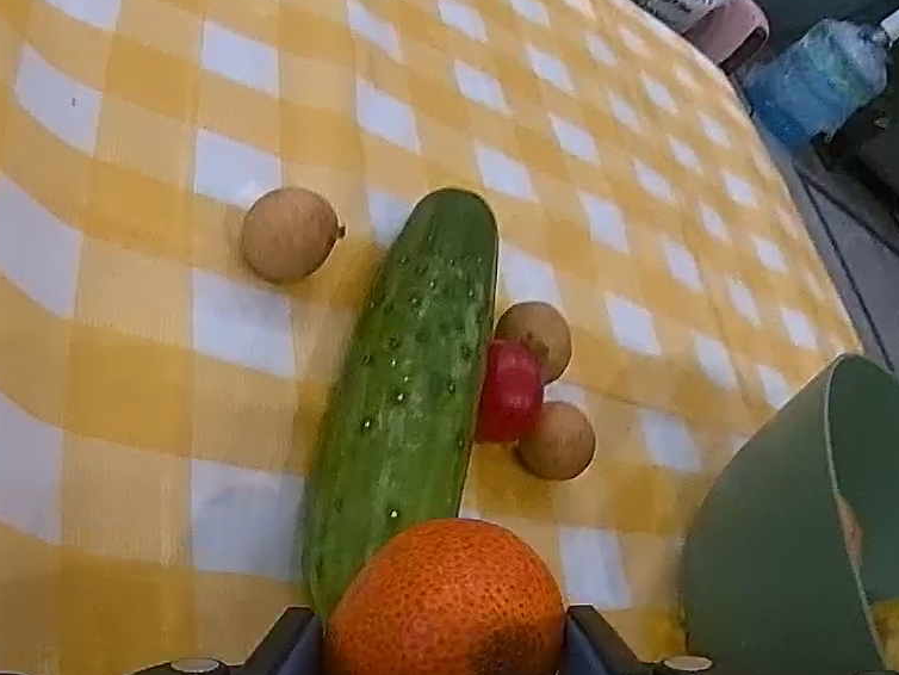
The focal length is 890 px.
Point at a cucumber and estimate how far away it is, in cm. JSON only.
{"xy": [396, 431], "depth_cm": 20.6}
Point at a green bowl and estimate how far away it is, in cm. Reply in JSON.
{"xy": [774, 598], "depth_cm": 24.5}
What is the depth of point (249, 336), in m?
0.230
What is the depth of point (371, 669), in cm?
13.3
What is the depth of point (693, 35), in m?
2.058
